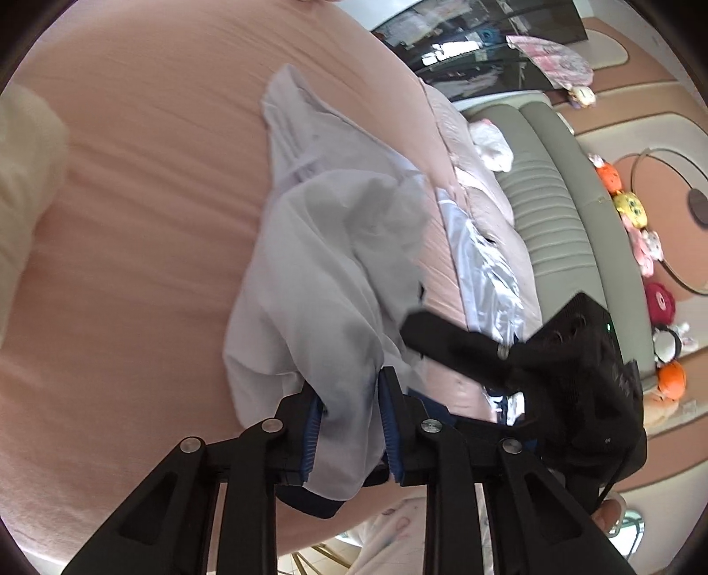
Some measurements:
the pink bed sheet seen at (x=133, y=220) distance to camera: 110 millimeters
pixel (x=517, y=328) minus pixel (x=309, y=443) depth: 452 millimeters
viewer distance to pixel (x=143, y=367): 103 millimeters
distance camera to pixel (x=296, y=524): 135 millimeters
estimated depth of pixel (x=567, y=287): 749 millimeters
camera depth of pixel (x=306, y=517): 143 millimeters
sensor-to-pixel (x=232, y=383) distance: 131 millimeters
